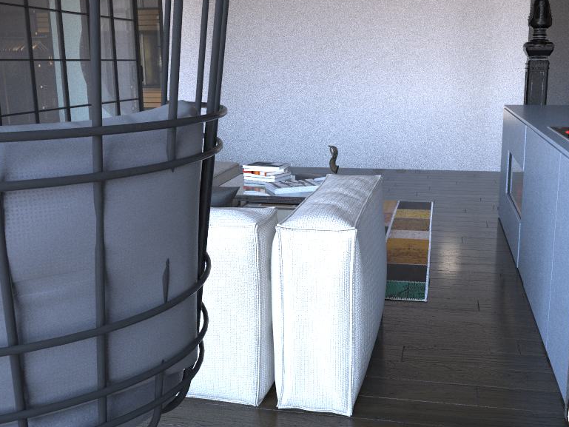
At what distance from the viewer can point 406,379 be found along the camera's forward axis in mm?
2442

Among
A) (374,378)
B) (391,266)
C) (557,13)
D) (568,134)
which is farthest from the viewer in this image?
(557,13)

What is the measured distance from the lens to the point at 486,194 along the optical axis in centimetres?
575

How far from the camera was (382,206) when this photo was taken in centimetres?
287

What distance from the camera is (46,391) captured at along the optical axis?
2.96 feet

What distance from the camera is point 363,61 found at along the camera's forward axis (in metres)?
7.00

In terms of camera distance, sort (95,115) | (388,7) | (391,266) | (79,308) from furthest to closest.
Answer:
(388,7) > (391,266) > (79,308) > (95,115)

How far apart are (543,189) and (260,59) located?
4930 millimetres

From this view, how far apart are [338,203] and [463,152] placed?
16.2 ft

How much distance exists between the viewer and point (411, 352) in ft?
8.74

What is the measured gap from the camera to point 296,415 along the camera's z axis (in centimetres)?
222

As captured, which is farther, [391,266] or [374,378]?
[391,266]

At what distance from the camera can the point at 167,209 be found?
0.93 metres

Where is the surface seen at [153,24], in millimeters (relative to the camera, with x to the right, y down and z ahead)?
(-1480, -2136, 7479)

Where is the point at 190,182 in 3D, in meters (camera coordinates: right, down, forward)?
(-0.14, -0.05, 0.97)

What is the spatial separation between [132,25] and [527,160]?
4360 mm

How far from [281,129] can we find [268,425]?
17.9ft

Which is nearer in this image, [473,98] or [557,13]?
[473,98]

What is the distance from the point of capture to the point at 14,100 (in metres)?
4.71

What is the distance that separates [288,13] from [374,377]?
539cm

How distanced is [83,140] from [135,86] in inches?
232

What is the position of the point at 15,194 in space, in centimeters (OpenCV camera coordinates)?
(-32, -2, 79)

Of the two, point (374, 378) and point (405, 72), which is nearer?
point (374, 378)
